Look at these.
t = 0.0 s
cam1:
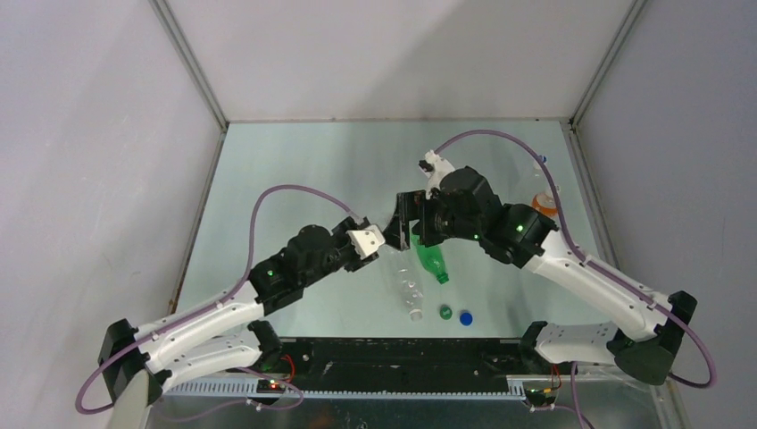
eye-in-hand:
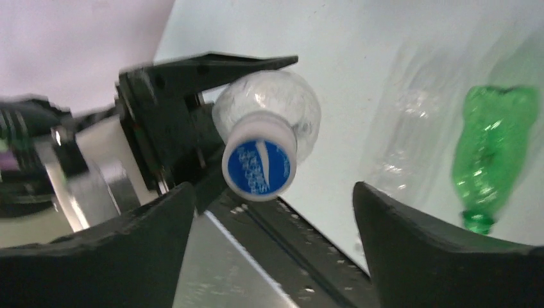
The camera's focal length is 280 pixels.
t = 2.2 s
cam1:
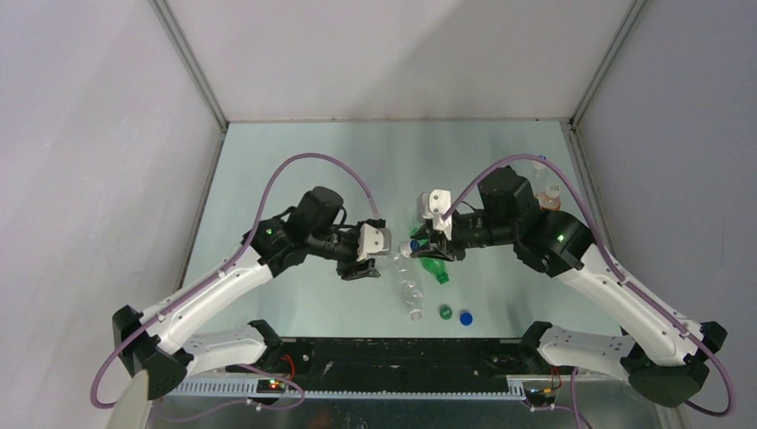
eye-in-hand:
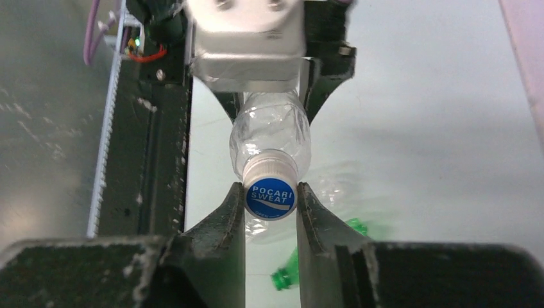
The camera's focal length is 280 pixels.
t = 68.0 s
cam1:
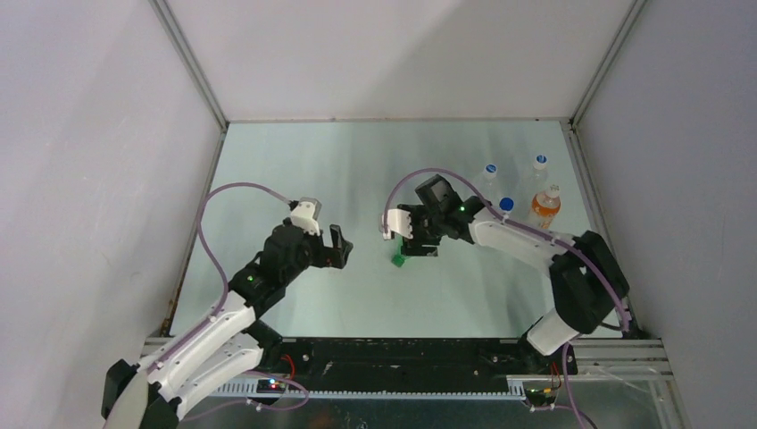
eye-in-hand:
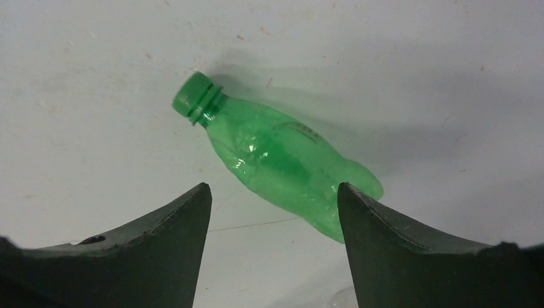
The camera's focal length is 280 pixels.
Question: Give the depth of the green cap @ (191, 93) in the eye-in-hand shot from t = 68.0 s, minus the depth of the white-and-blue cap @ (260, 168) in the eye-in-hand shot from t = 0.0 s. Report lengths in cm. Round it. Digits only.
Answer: 6

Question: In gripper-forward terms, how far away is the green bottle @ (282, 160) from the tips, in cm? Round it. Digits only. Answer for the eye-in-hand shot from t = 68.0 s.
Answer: 3

